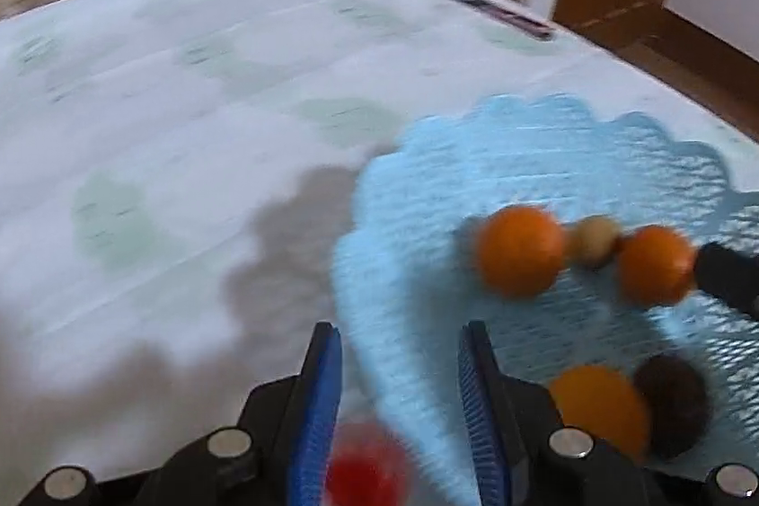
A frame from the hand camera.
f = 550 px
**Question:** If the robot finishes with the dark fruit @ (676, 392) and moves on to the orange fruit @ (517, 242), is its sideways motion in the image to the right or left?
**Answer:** left

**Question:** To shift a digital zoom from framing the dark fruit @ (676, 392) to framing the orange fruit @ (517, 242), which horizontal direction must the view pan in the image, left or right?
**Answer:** left

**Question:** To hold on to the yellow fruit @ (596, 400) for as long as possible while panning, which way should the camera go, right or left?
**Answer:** right

